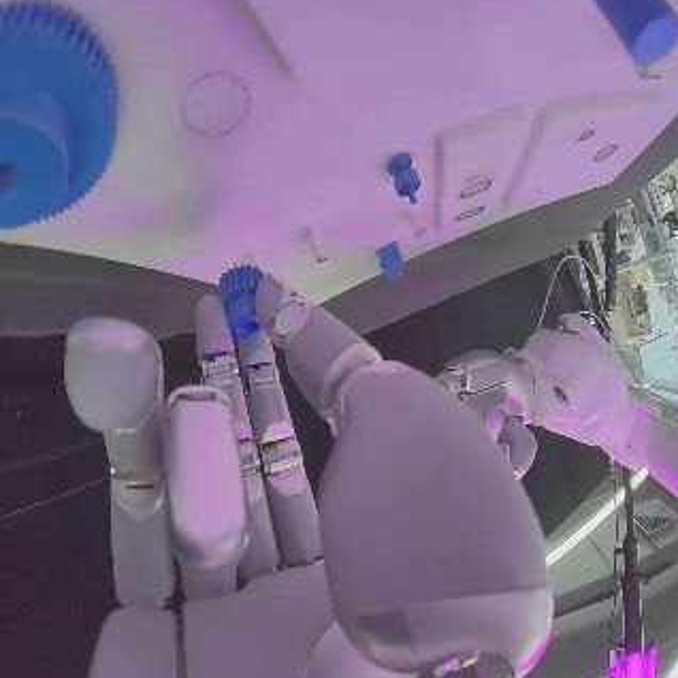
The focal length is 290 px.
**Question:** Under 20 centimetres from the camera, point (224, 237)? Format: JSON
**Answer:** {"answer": true}

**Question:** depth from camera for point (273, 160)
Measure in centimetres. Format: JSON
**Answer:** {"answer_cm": 11.9}

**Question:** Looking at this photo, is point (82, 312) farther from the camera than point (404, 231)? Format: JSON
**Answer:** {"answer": false}

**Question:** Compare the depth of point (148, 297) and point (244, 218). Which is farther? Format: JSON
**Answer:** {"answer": "point (148, 297)"}

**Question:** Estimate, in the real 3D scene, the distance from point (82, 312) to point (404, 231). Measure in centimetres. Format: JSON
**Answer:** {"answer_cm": 24.8}

